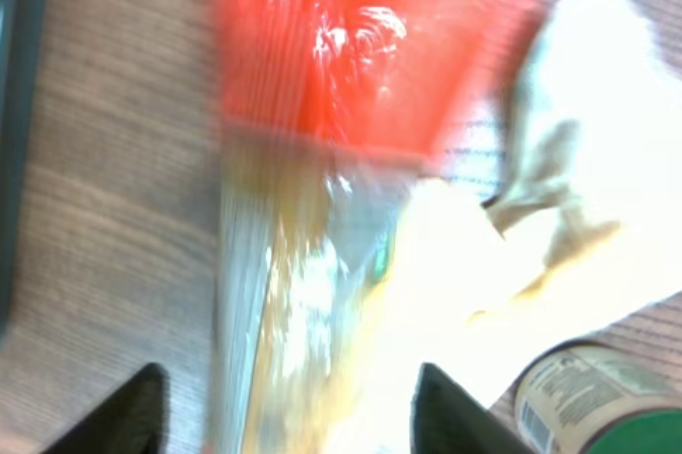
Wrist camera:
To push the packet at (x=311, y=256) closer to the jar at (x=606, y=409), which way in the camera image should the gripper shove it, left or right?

right

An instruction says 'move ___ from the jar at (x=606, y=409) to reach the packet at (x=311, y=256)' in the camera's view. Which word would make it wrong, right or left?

right

